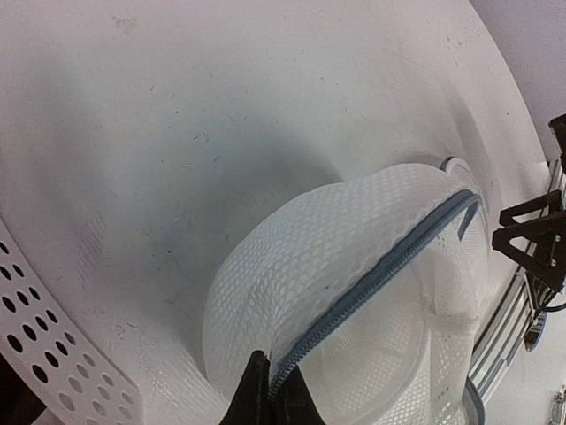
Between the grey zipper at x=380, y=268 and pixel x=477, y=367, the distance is 30 centimetres.
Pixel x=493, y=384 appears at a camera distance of 26 centimetres.
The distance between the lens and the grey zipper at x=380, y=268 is 8 centimetres.
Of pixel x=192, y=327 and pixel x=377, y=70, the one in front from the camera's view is pixel x=192, y=327.
